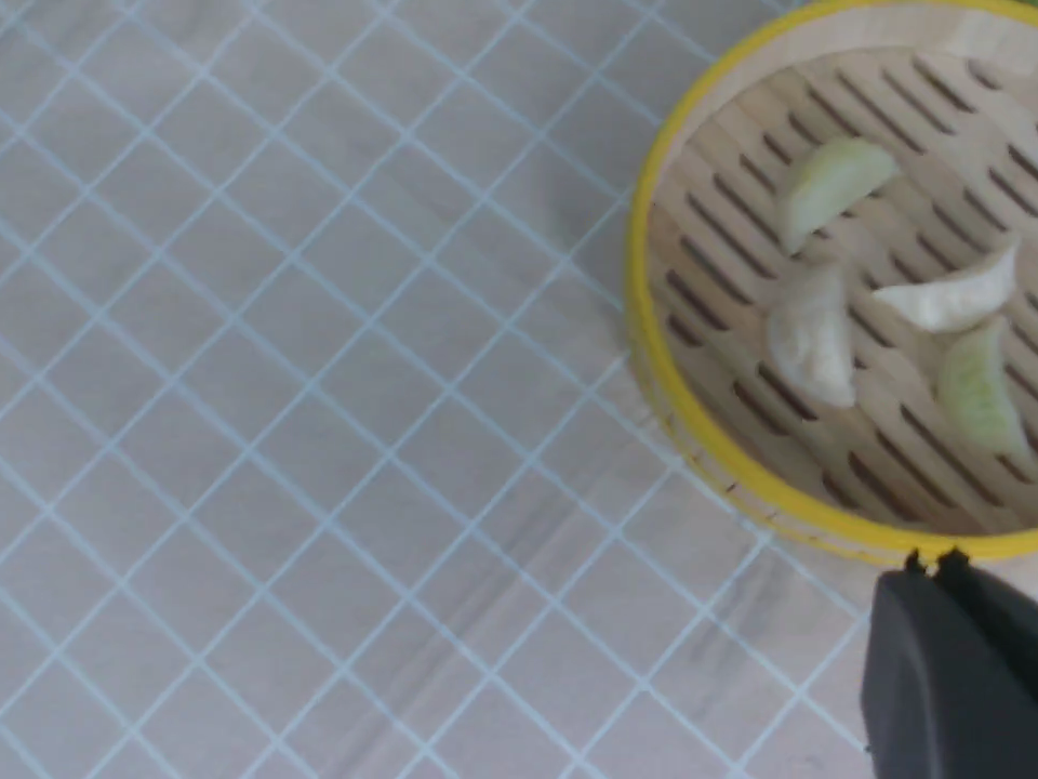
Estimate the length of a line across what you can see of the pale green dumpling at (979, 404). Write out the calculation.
True size ≈ 4.7 cm
Opposite edges: (968, 332), (987, 449)
Size in pixels = sqrt((987 - 968)^2 + (449 - 332)^2) = 119 px
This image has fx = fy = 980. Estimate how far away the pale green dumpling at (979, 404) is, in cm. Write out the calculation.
Depth = focal length * true size / size in pixels = 980 * 4.7 / 119 = 38.7 cm
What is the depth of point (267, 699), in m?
0.419
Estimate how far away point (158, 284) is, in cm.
46.0
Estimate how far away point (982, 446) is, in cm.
37.8
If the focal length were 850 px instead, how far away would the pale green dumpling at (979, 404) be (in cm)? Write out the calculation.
Depth = focal length * true size / size in pixels = 850 * 4.7 / 119 = 33.6 cm
